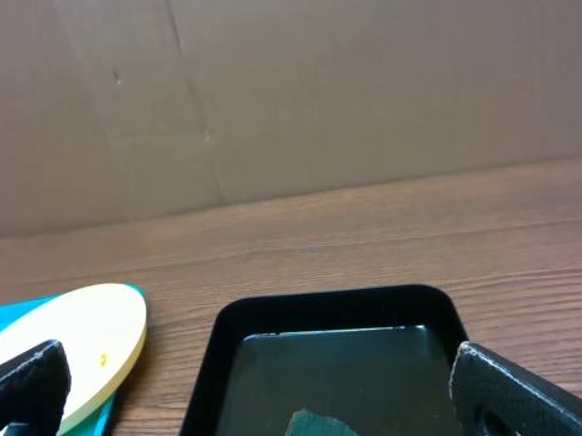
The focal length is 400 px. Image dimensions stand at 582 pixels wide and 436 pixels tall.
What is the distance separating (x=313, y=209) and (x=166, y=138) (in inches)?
9.73

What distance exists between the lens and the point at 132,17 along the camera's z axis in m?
0.517

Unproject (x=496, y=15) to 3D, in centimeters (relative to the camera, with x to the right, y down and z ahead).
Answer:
(25.5, -25.3, 51.7)

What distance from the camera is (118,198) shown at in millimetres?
646

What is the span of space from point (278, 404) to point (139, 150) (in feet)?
1.500

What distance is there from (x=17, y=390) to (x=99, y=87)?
22.94 inches

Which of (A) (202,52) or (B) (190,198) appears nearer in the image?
(A) (202,52)

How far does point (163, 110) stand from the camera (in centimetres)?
57.7

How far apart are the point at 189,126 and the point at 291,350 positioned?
38.3cm

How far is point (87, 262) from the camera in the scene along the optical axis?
21.66 inches

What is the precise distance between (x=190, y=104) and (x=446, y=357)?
460 mm

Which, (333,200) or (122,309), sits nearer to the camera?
(122,309)

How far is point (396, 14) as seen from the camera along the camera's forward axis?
51.7cm

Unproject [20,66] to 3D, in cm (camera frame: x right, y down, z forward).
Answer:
(-39.3, -22.1, 54.6)

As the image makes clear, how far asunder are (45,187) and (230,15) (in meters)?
0.415

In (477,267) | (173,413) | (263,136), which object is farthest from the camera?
(263,136)

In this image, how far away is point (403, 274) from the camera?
413 mm

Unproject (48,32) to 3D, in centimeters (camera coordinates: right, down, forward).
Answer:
(-33.6, -25.8, 52.5)

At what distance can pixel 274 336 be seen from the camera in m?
0.354

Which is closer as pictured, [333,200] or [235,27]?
[235,27]

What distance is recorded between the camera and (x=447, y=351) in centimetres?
31.0

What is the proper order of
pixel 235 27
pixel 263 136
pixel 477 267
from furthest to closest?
pixel 263 136, pixel 235 27, pixel 477 267

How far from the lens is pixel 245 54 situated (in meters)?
0.541
